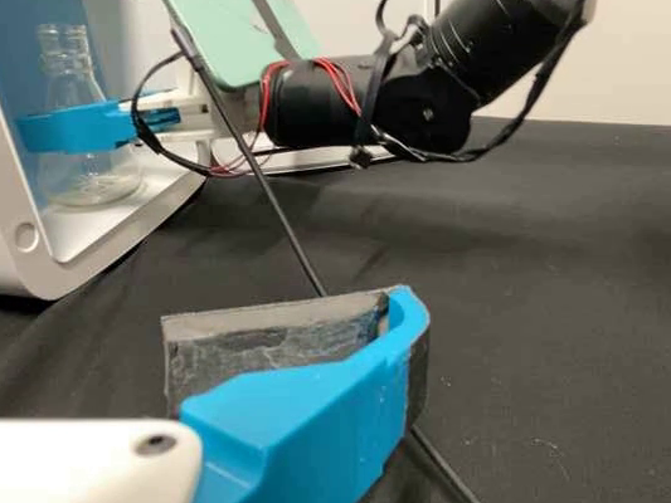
the flask or the surface at (130, 406) nearer to camera
surface at (130, 406)
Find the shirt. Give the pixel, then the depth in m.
not in this picture
